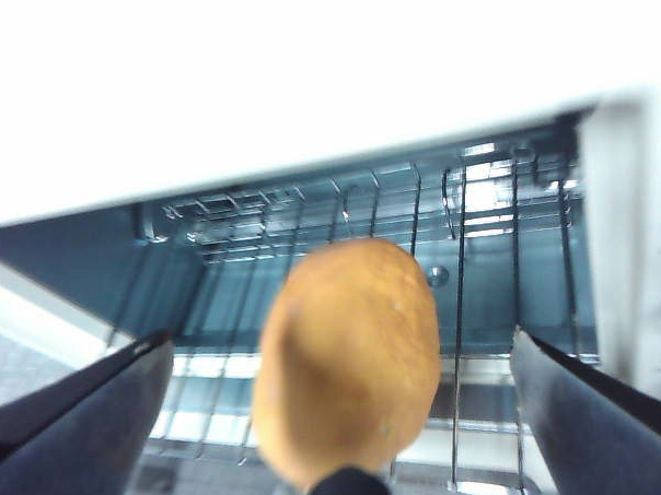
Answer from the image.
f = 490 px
Prompt: Is the spot at pixel column 73, row 16 at less than 6.4 cm from the camera?
Response: no

Prompt: How far away does the spot at pixel column 580, row 391 sit from the point where this was shot, in centimeters? Roughly is fine.
Response: 9

Prompt: What is the range offset of the spot at pixel column 201, row 215 behind the spot at pixel column 486, row 36, in centimeters? Roughly is fine.
Response: 26

Prompt: What's the z-distance of the spot at pixel column 261, row 35 from the camera, in centimeters? Roughly is fine.
Response: 11

Prompt: How far off is the spot at pixel column 622, row 228 from whoever took this picture, in centimeters? Roughly is fine.
Response: 12

Prompt: The spot at pixel column 413, row 7 — depth, in centimeters? Roughly is fine.
Response: 9

